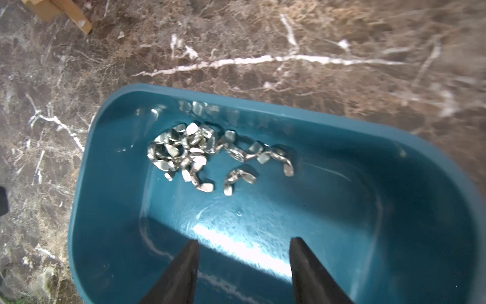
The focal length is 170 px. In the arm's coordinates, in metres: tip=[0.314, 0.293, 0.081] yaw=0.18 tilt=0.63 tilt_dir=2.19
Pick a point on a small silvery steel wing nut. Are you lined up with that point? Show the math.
Small silvery steel wing nut: pixel (191, 129)
Where the gripper would land if lowered vertically: (262, 218)
Offset right in the picture ~ -0.068 m
Offset up in the picture ~ 0.078 m
Picture right, in the arm's axes = (cos(yaw), sin(yaw)) = (cos(0.18), sin(0.18)) = (0.984, 0.179)
Picture up, in the arm's axes = (-sin(yaw), cos(yaw)) = (-0.179, 0.984)
Move = offset right * picture right + offset up * picture up = -0.068 * (0.984, 0.179) + 0.078 * (-0.179, 0.984) = (-0.081, 0.065) m
New position = tip + move = (0.314, 0.293) + (-0.081, 0.065) = (0.233, 0.358) m
Length of the move = sqrt((-0.081)**2 + 0.065**2) = 0.104 m
Lined up (within 0.02 m)? 0.104 >= 0.02, so no
